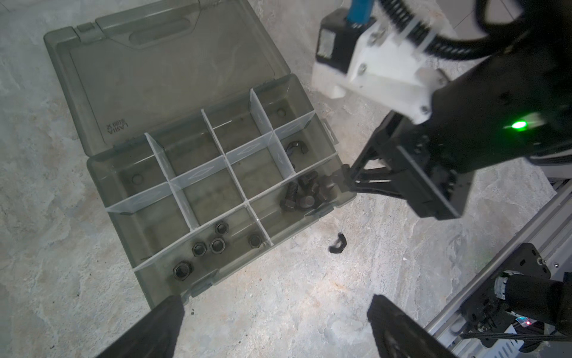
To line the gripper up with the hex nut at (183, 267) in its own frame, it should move 13.0cm to the left and 12.7cm down.
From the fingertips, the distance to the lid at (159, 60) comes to 36.9cm.
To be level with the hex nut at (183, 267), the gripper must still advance 13.6cm.
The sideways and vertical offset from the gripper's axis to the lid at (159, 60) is 18.4cm to the left and 11.3cm up.
